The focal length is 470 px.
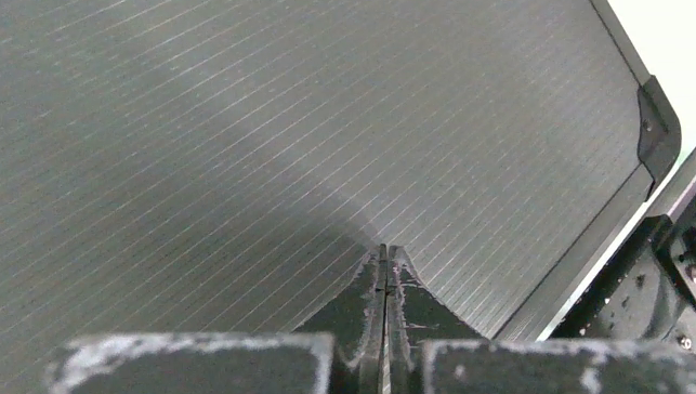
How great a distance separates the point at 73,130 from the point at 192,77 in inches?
1.40

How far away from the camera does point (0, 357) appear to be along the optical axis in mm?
124

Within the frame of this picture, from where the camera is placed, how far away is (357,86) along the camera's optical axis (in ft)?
0.539

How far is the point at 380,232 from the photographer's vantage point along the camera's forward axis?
159 millimetres

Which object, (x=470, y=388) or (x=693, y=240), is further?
(x=693, y=240)

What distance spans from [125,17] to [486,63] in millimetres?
128

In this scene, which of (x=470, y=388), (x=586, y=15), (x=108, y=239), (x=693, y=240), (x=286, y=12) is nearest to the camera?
(x=470, y=388)

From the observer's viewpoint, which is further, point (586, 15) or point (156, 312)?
point (586, 15)

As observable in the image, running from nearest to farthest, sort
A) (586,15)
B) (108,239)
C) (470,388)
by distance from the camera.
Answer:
(470,388), (108,239), (586,15)

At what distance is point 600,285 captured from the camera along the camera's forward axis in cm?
31.9

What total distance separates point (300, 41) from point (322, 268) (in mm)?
77

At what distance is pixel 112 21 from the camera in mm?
143

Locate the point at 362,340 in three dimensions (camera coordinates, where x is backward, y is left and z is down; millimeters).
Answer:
(-78, -2, 24)

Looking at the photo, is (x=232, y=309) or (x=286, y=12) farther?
(x=286, y=12)

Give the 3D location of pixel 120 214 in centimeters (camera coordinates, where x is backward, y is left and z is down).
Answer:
(-13.6, 6.3, 0.5)

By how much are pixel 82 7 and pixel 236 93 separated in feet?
0.156

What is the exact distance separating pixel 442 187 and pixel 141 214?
3.88 inches

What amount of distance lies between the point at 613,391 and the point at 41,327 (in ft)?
0.453

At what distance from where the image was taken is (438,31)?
0.586 ft

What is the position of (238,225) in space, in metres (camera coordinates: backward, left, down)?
(-0.145, 0.033, 0.009)

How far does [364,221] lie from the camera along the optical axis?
15.7 centimetres

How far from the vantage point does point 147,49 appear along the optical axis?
0.475 feet

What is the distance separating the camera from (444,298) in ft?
0.533
